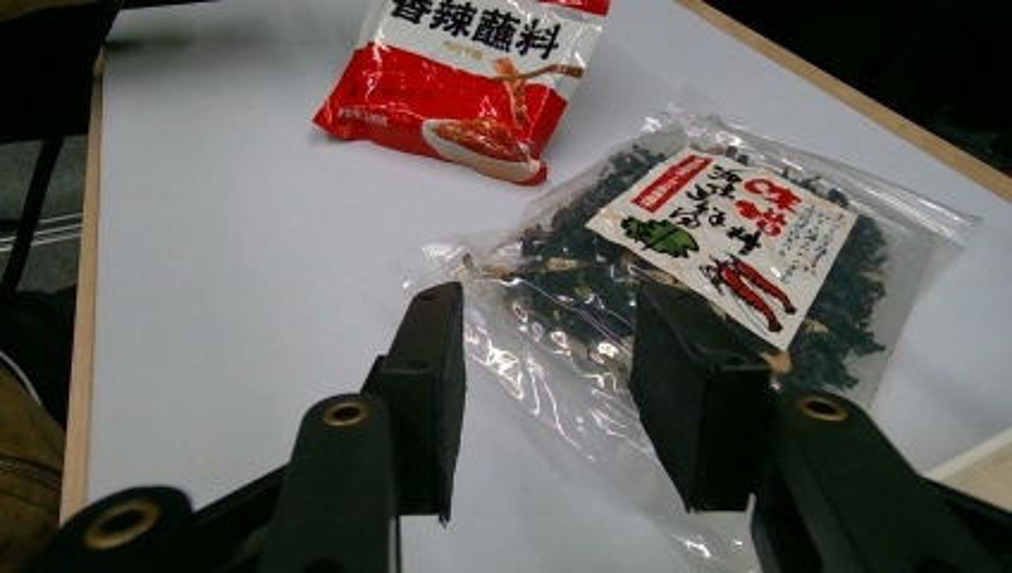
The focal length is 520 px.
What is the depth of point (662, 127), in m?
0.335
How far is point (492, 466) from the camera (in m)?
0.194
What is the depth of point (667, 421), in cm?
8.6
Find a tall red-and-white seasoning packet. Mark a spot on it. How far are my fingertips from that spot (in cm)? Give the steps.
Where the fingertips would meet: pixel (546, 316), depth ≈ 11.2 cm
Tall red-and-white seasoning packet: pixel (454, 89), depth ≈ 32.6 cm
Ahead = object depth − fingertip depth = 32.6 − 11.2 = 21.4 cm
Right of the fingertips ≈ -4.1 cm
Down from the fingertips ≈ -13.0 cm
Total distance = √(ahead² + right² + down²) = √(21.4² + (-4.1)² + (-13.0)²) = 25.4 cm
